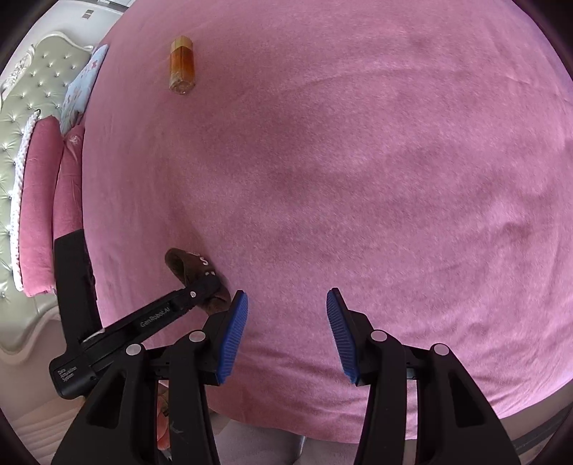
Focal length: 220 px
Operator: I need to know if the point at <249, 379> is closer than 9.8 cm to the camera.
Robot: No.
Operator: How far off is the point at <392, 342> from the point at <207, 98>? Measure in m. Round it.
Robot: ~0.28 m.
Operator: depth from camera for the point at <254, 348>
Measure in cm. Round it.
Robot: ~21 cm.
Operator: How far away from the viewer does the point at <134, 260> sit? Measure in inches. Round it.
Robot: ~12 in.
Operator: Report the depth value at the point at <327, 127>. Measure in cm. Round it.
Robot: ~15 cm.
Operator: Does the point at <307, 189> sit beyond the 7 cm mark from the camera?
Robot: Yes.
